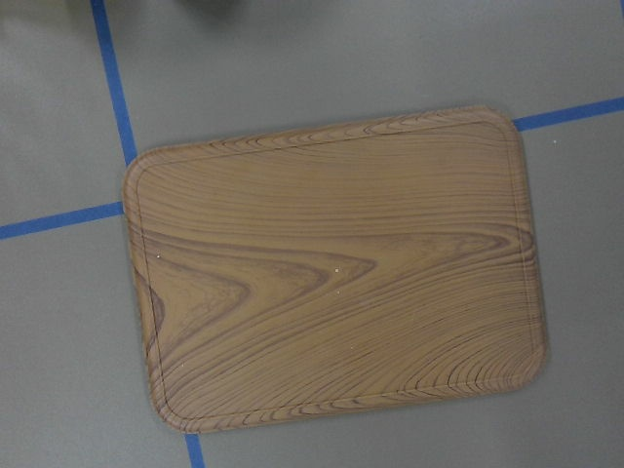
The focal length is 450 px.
The image puts pixel (271,234) at a depth of 34.1 cm.
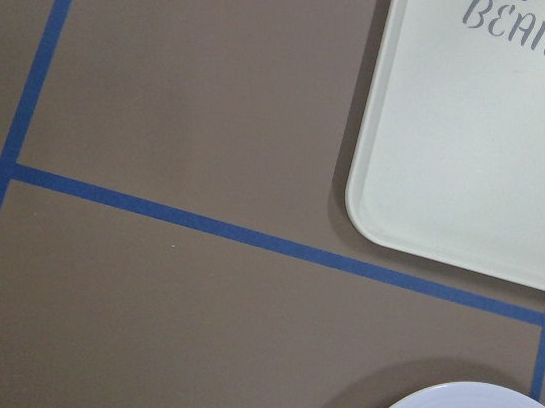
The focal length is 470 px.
The image puts pixel (524,9) at a depth of 37.2 cm.
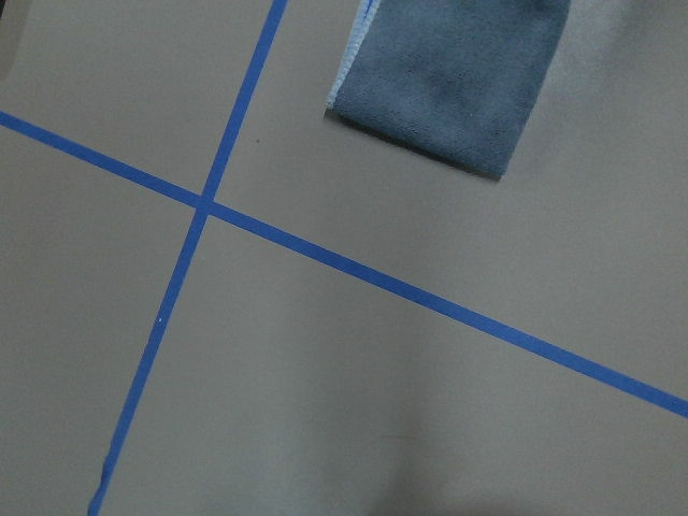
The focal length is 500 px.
The image puts pixel (178,186) at a depth of 36.2 cm.
